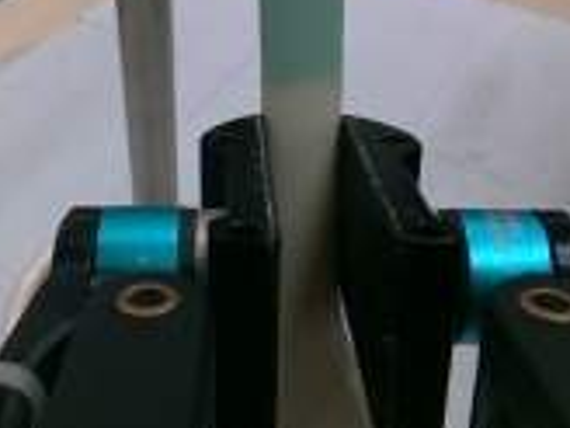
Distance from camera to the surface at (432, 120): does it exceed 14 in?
Yes
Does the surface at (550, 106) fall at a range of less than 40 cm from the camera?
No
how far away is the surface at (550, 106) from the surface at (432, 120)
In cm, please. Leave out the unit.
8.5
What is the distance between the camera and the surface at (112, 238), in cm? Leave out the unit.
7.8
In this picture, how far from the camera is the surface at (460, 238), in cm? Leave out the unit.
7.6
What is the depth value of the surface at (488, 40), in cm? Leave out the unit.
55.9
